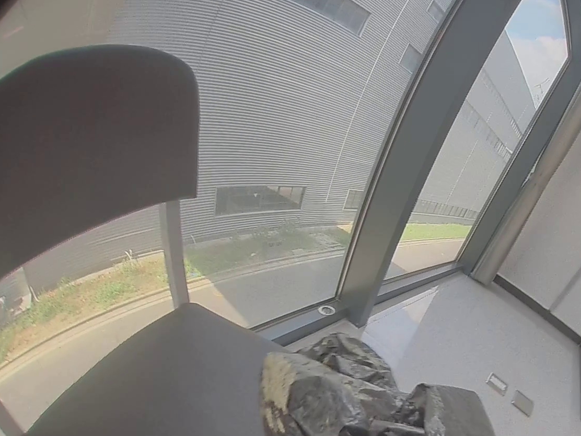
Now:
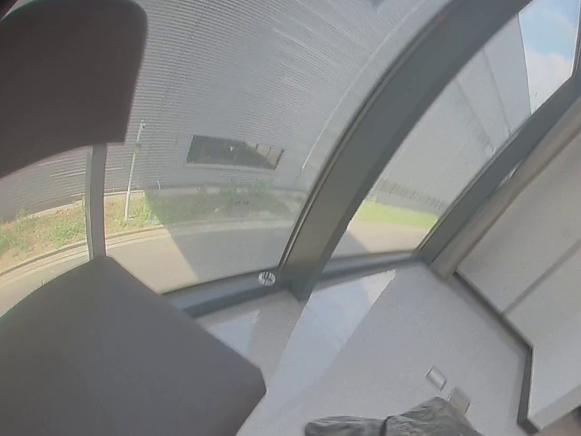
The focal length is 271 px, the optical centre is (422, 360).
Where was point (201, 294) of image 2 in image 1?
[266, 330]
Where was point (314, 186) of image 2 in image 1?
[356, 217]
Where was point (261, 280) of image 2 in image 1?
[321, 312]
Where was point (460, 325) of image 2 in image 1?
[510, 329]
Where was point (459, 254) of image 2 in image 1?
[496, 259]
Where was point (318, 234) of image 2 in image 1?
[367, 261]
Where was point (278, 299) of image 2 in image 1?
[339, 328]
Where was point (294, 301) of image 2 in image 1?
[354, 328]
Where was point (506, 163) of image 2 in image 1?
[527, 161]
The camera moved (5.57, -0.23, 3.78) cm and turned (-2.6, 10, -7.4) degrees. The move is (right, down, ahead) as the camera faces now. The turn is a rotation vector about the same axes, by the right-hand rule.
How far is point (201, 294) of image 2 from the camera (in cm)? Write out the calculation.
Match in image 1: (266, 330)
Lens distortion: too large to triangulate
Estimated depth ≈ 73.7 cm
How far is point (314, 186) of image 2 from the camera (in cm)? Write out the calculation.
Match in image 1: (356, 217)
Lens distortion: too large to triangulate
Estimated depth ≈ 84.0 cm
